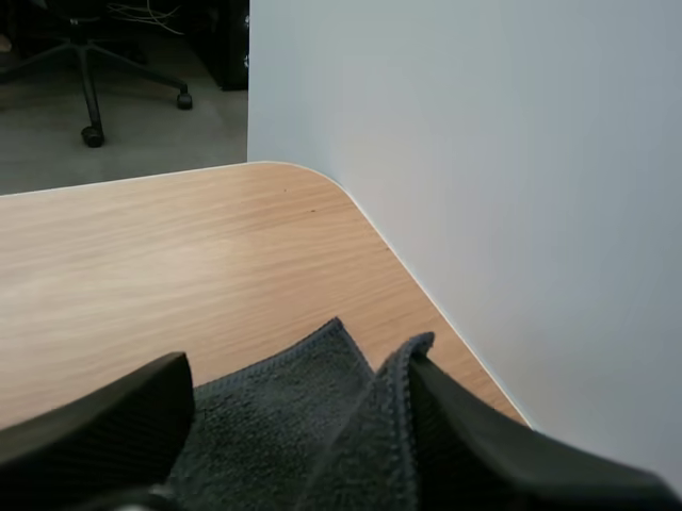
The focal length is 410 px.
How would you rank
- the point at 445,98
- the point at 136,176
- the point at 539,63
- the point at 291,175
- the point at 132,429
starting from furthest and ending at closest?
the point at 136,176 → the point at 291,175 → the point at 445,98 → the point at 539,63 → the point at 132,429

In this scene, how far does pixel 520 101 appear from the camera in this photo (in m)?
0.13

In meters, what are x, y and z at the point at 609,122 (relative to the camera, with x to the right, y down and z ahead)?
(0.072, -0.037, 0.112)

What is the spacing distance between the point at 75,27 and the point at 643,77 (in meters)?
1.74

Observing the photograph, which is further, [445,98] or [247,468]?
[445,98]

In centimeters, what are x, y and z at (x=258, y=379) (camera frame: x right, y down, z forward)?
(-3.2, 4.5, 15.2)

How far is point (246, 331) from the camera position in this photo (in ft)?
0.58

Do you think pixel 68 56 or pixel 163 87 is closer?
pixel 68 56

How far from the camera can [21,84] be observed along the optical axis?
1420mm

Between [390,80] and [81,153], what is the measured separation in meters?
1.36

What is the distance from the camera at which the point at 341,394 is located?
154 millimetres

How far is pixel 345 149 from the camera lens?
0.23 m

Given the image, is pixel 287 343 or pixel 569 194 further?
pixel 287 343

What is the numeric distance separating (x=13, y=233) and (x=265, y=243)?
0.11 m

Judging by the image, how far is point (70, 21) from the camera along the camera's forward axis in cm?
128.1

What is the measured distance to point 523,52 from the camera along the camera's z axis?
5.00 inches

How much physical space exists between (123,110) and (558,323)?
5.391 ft

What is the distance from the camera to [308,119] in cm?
26.4

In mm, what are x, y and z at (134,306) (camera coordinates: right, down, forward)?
(-89, 20, 173)

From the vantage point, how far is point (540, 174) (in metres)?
0.13

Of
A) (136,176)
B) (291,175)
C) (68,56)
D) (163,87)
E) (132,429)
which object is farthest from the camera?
(163,87)

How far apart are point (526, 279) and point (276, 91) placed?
8.74 inches

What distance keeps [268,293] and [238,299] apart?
14 millimetres
